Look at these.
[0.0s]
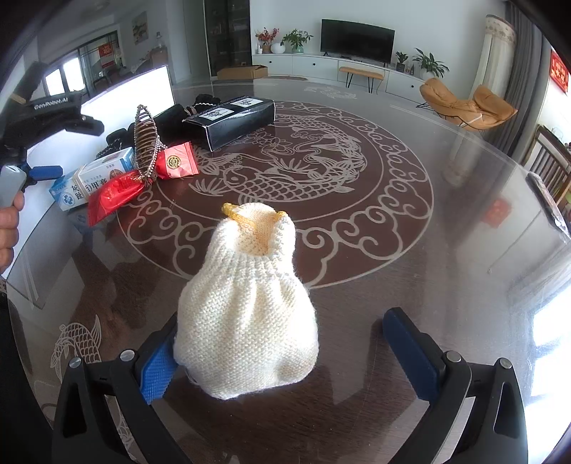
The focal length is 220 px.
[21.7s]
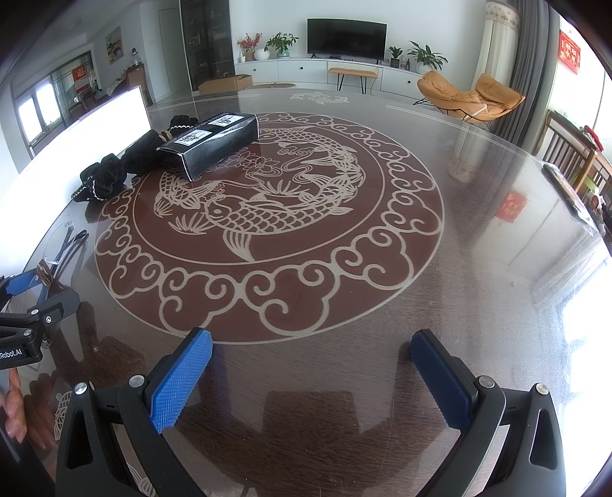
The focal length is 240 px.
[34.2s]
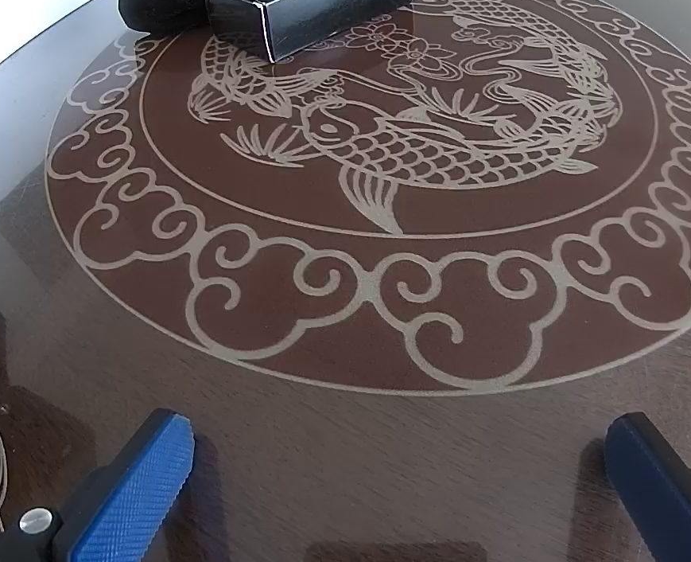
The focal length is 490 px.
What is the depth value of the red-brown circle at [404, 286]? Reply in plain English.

Roughly 0.140m.

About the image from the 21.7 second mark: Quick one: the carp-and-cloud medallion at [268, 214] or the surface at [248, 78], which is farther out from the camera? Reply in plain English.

The surface at [248, 78] is further.

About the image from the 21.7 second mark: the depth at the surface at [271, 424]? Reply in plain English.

I'd estimate 0.090m.

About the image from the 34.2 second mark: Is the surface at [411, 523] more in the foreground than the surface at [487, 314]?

Yes.

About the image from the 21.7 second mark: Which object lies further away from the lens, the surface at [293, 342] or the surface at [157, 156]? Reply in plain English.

The surface at [157, 156], by depth.

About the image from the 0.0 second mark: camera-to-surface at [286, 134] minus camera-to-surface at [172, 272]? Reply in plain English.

My estimate is 0.107m.

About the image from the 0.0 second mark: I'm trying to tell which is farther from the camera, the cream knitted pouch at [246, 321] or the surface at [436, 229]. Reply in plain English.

Looks like the surface at [436, 229].

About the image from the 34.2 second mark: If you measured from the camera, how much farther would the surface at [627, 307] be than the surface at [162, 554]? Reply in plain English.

Looks like 0.027m.

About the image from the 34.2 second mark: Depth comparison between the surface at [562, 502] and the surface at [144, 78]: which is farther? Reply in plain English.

I think the surface at [144, 78].

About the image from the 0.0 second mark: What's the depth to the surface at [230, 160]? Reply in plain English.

I'd estimate 0.205m.

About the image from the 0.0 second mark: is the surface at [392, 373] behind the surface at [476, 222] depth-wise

No.

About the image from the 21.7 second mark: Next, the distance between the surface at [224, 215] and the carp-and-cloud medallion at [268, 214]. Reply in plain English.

0.035m or so.

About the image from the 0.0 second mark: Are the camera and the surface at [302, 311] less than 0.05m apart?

No.

